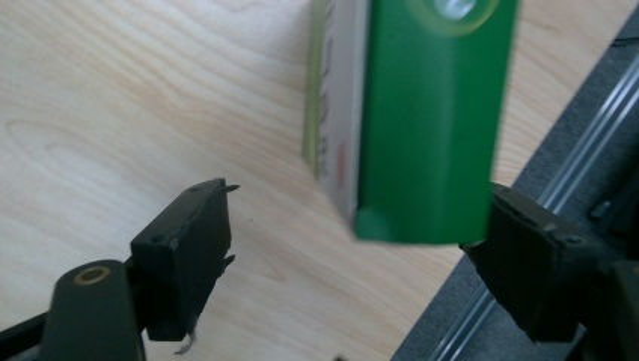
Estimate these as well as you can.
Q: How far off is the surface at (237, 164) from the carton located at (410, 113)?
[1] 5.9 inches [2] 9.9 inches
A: [1] 5.9 inches
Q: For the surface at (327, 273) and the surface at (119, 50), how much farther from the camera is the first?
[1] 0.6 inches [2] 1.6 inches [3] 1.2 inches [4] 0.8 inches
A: [2] 1.6 inches
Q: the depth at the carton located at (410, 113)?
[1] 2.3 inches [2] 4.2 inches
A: [1] 2.3 inches
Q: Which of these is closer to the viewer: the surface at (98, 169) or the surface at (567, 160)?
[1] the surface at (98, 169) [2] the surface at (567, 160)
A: [1] the surface at (98, 169)
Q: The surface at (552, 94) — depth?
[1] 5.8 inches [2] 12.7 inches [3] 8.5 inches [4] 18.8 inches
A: [3] 8.5 inches
